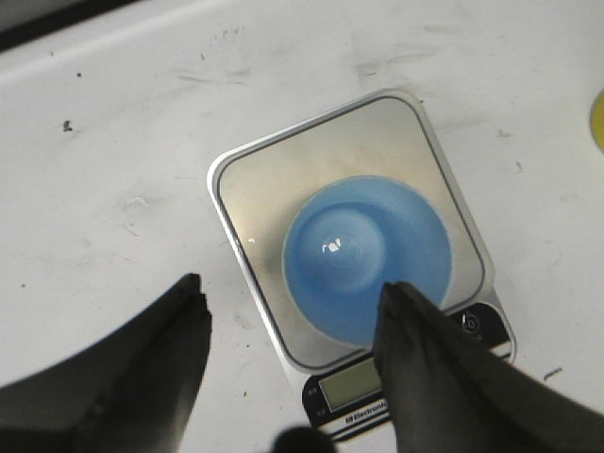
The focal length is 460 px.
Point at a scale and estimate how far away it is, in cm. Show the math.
Location: (376, 141)
Edges: (258, 308), (470, 217)
Apparent size = √((470 − 258)² + (308 − 217)²) = 231 px
Physical size ≈ 14.3 cm
Depth = focal length × physical size ÷ apparent size = 460 × 14.3 ÷ 231 = 28.5 cm
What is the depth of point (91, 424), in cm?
6.1
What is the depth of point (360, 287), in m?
0.27
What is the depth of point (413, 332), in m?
0.10
